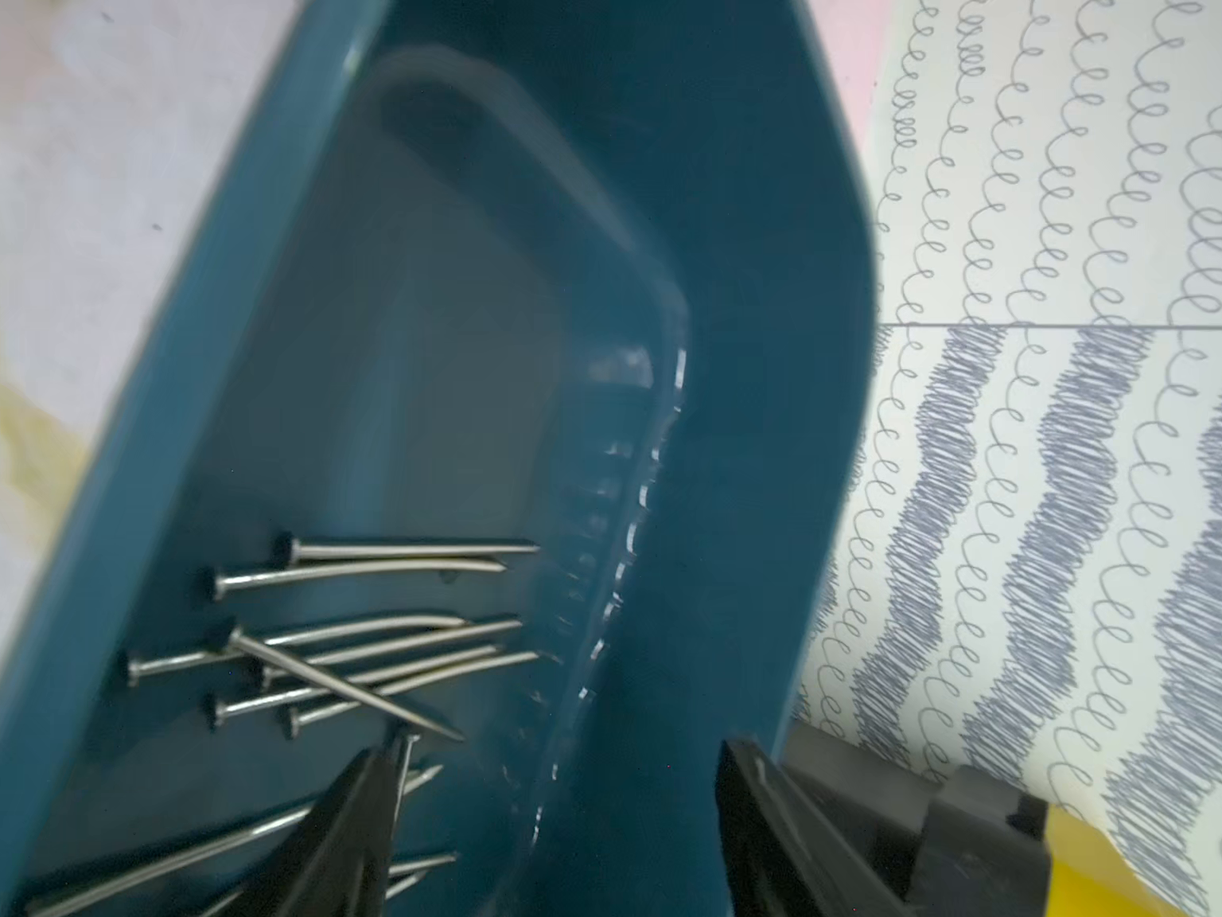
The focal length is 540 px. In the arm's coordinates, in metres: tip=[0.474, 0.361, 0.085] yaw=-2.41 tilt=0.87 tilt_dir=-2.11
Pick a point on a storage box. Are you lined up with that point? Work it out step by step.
Storage box: pixel (747, 331)
Going straight down, the gripper lands at: (385, 648)
Offset right in the picture: about 0.114 m
Offset up in the picture: about 0.071 m
Picture right, in the arm's axes = (cos(yaw), sin(yaw)) = (cos(-2.41), sin(-2.41)) = (-0.744, -0.668)
Picture up, in the arm's axes = (-sin(yaw), cos(yaw)) = (0.668, -0.744)
Move = offset right * picture right + offset up * picture up = 0.114 * (-0.744, -0.668) + 0.071 * (0.668, -0.744) = (-0.037, -0.129) m
Goal = tip + move = (0.474, 0.361) + (-0.037, -0.129) = (0.437, 0.232) m
Length of the move = sqrt((-0.037)^2 + (-0.129)^2) = 0.134 m
Lined up (within 0.02 m)? 0.134 >= 0.02, so no
